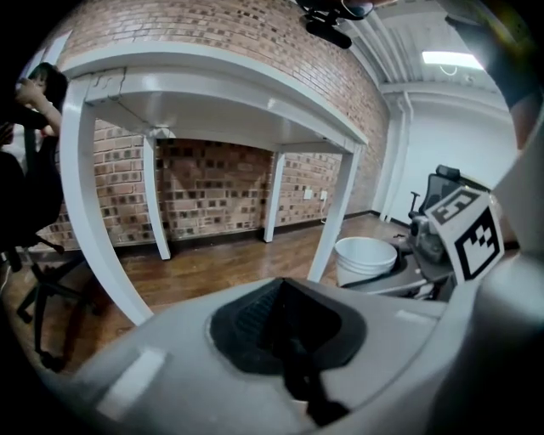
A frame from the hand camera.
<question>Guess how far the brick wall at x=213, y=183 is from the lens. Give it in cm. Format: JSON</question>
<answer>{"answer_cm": 65.6}</answer>
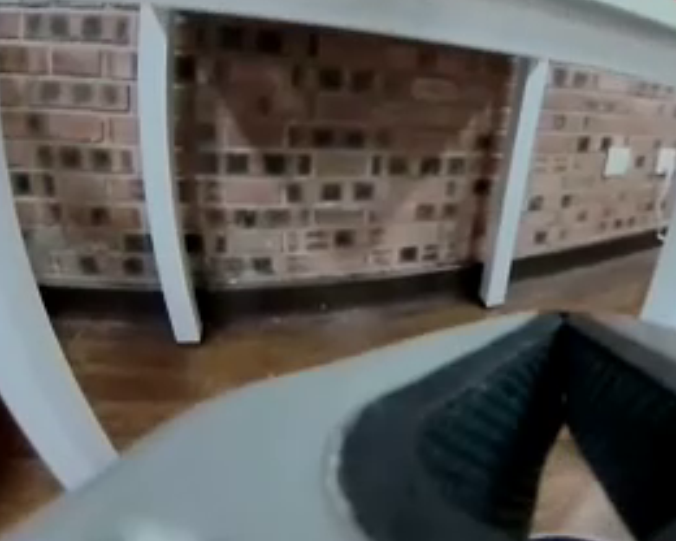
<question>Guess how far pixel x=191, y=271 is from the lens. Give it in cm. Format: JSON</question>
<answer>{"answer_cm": 89.8}</answer>
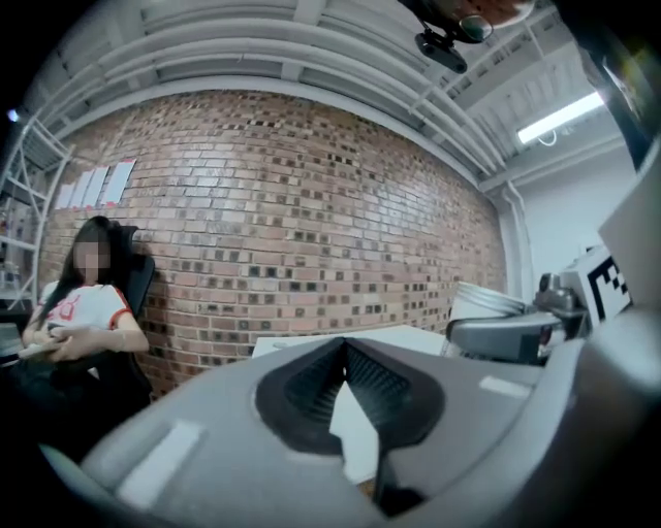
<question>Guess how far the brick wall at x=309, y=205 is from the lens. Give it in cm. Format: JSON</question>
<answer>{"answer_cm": 71.8}</answer>
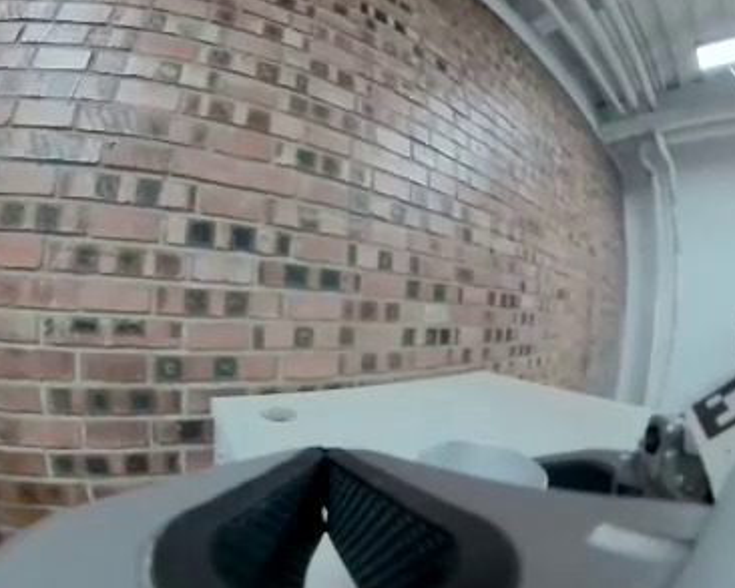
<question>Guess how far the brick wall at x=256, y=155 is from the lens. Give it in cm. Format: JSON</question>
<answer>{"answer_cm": 48.2}</answer>
